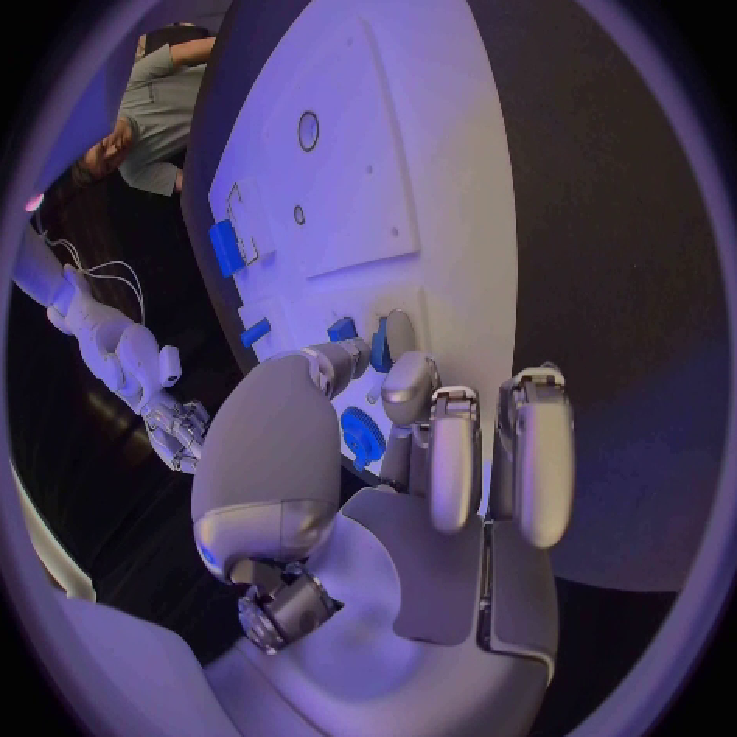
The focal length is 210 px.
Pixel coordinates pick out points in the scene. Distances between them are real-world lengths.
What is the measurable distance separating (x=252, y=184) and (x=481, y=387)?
237 millimetres

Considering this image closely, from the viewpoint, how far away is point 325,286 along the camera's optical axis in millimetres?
169

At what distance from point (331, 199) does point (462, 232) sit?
3.19 inches

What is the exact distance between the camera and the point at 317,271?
0.156m

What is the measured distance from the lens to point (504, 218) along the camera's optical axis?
7.5cm

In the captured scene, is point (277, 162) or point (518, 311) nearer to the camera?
point (518, 311)

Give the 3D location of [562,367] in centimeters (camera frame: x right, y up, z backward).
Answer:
(10.4, 0.0, -8.6)

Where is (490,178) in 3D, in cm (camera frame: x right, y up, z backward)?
(5.3, 6.7, -7.0)

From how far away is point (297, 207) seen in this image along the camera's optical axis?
137mm

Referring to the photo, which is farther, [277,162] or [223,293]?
[223,293]

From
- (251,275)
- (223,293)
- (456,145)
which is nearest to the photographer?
(456,145)

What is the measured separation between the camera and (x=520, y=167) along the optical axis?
0.060 m

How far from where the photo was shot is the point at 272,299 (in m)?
0.231

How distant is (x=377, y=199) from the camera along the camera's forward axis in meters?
0.101

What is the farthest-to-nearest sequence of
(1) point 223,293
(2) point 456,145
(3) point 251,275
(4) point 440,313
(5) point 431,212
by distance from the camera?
1. (1) point 223,293
2. (3) point 251,275
3. (4) point 440,313
4. (5) point 431,212
5. (2) point 456,145

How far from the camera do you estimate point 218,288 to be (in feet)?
1.328

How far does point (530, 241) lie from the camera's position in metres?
0.072

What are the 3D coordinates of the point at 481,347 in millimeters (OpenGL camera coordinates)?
(64, 10, -111)

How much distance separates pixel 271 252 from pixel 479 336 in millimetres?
195

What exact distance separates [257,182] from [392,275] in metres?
0.156

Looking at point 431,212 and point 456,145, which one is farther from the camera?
point 431,212

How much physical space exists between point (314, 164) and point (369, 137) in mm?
45
